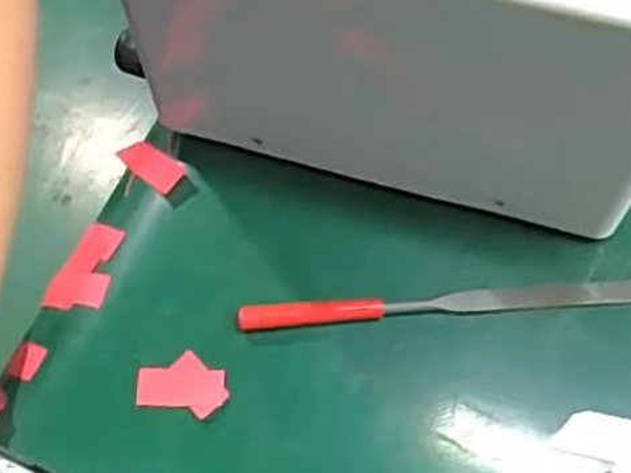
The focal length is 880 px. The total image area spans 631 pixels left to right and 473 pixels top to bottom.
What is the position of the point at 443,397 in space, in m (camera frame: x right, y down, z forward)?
(0.052, 0.066, 0.360)

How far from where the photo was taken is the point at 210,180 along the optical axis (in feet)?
1.328

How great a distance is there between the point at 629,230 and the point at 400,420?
0.132m

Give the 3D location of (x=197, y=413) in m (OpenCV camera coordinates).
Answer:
(-0.049, 0.073, 0.364)

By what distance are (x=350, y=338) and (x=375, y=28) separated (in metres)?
0.141

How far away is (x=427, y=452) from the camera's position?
0.354 meters

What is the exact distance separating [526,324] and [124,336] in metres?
0.172

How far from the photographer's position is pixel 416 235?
386mm

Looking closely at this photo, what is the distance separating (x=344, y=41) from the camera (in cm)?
40.4

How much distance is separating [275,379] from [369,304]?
5.1cm

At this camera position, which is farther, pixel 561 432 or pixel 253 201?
pixel 253 201

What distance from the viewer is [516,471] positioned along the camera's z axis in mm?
349

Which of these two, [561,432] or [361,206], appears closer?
[561,432]

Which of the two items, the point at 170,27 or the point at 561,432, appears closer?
the point at 561,432

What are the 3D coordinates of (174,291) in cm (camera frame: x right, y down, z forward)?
(-6.2, 2.4, 38.6)

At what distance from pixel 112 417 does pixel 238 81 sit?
0.164 metres

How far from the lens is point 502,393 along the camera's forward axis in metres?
0.361

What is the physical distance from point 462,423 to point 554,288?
7.1 cm

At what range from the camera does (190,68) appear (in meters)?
0.411

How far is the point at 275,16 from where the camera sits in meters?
0.394

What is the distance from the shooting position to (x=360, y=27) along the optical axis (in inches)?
15.85
